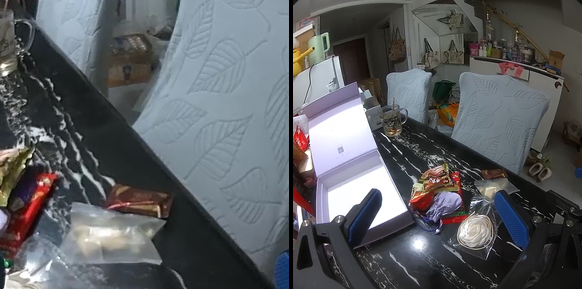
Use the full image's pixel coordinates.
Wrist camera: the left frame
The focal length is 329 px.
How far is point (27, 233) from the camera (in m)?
0.303
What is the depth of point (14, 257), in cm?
27.7
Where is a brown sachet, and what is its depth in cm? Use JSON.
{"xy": [139, 200], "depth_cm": 31.7}
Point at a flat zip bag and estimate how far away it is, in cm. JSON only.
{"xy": [113, 234], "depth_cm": 27.5}
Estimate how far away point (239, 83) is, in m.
0.534
